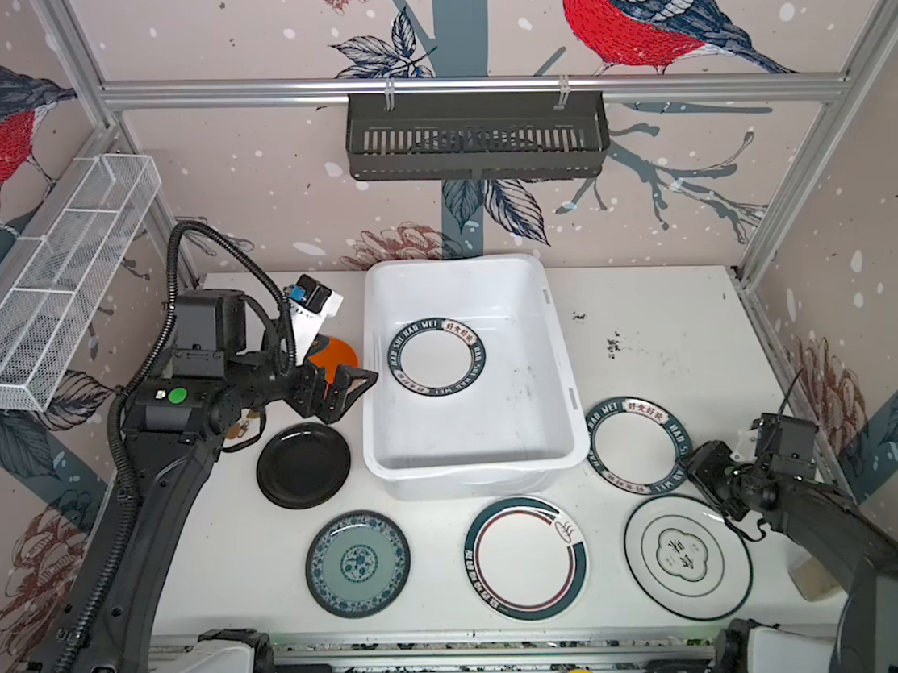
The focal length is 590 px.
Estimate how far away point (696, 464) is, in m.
0.815
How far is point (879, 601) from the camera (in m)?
0.437
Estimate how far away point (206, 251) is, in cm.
124.0
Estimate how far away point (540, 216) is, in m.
1.188
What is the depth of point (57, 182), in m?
0.868
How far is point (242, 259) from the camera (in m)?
0.618
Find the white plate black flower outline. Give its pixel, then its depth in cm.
(682, 552), 86.3 cm
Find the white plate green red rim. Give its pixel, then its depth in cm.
(526, 557), 85.9 cm
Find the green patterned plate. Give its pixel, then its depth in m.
(358, 564), 0.855 m
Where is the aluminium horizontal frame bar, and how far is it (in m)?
(690, 83), 0.923 m
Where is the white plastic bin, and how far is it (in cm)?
(469, 395), 104.0 cm
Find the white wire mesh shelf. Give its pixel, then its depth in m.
(13, 359), 0.712 m
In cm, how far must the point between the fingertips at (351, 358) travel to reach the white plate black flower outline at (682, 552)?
56.6
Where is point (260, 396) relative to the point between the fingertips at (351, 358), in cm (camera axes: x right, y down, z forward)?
-7.7, 3.4, -12.4
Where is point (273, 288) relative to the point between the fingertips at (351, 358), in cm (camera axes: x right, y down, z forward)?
-6.4, -8.1, -11.8
